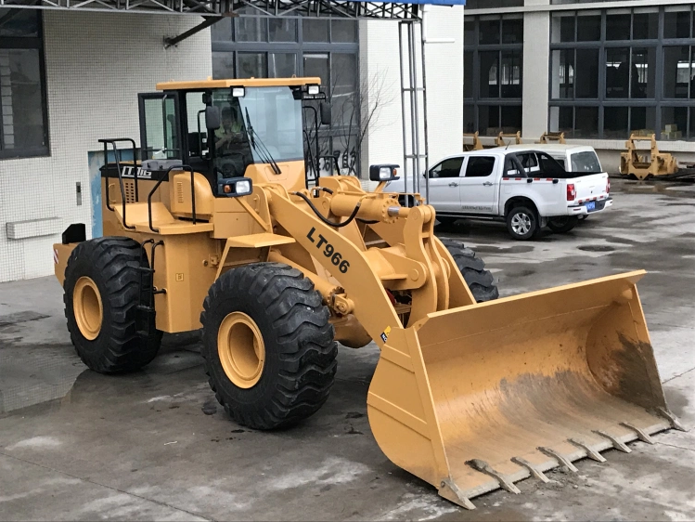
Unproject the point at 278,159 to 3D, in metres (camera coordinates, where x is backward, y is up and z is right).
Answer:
(-9.61, 0.97, -0.66)

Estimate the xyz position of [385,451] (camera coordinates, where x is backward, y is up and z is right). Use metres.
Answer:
(-6.96, -1.32, 0.26)

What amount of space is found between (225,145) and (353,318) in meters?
2.17

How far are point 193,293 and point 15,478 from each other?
108 inches

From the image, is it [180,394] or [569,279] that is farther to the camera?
[569,279]

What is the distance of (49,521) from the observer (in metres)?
6.39

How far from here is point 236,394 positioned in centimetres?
809

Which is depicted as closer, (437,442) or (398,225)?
(437,442)

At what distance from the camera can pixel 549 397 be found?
7.98m

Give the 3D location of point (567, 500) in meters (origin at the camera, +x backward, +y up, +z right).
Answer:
(-6.64, -1.58, 1.45)

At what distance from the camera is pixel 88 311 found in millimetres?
9983

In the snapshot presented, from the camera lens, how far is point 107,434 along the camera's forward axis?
8.08 metres

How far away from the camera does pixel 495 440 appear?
24.0 ft

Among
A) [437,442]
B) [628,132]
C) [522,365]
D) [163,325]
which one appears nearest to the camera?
[437,442]

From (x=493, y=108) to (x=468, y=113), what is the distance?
0.92m

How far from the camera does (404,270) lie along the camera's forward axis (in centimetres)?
809

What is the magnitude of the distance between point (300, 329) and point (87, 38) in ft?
30.4

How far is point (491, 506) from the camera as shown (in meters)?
6.54

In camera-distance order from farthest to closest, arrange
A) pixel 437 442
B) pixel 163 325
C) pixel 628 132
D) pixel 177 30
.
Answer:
pixel 628 132 → pixel 177 30 → pixel 163 325 → pixel 437 442

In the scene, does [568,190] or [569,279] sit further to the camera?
[568,190]

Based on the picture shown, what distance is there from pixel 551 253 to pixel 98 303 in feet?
30.2

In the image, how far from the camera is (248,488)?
272 inches

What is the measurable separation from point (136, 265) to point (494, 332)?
3649mm
